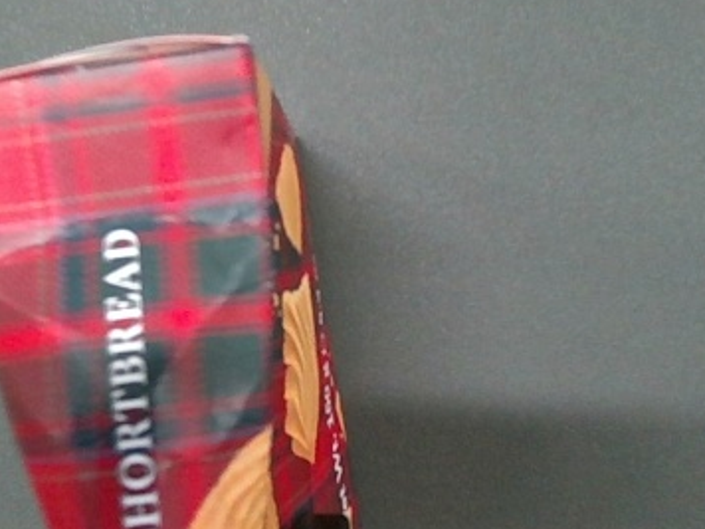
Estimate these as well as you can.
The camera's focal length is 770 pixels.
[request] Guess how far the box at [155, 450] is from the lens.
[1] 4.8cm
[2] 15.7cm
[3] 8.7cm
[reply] [3]
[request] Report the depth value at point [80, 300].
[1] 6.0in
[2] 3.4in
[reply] [2]
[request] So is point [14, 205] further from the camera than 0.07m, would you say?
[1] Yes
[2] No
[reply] [1]
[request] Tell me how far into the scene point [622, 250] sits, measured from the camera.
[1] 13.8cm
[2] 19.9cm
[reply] [2]
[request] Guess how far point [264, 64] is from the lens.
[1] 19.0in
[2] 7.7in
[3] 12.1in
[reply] [2]
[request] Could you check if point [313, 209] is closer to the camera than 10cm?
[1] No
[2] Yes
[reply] [1]
